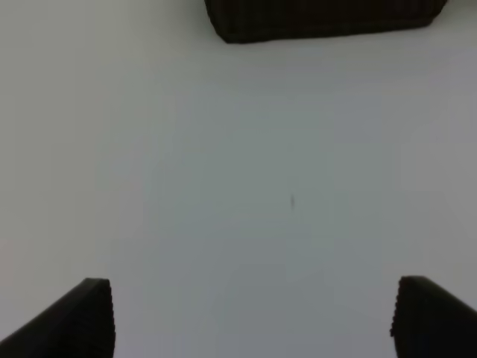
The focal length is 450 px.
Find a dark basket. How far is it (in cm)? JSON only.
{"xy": [324, 18], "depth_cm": 45.7}
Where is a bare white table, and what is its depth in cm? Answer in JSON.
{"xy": [224, 187], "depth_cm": 37.8}
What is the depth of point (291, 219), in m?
0.36
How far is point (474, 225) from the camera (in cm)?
35.7
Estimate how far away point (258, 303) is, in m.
0.33
